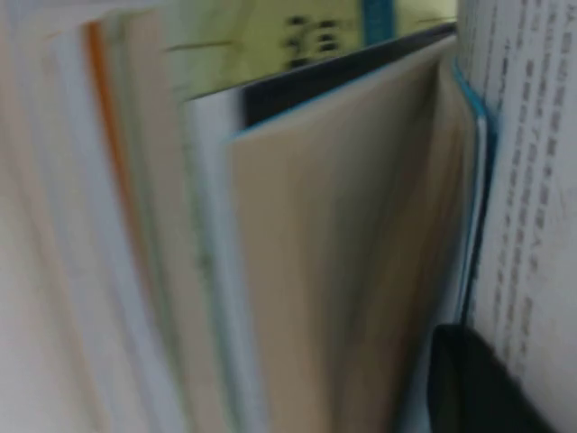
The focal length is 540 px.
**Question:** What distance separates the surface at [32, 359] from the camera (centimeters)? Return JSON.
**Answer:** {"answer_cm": 23.6}

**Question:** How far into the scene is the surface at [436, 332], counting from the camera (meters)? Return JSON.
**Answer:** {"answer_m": 0.108}

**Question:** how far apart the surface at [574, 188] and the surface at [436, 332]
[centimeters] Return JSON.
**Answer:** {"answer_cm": 4.2}

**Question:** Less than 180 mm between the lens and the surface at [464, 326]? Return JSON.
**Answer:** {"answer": true}

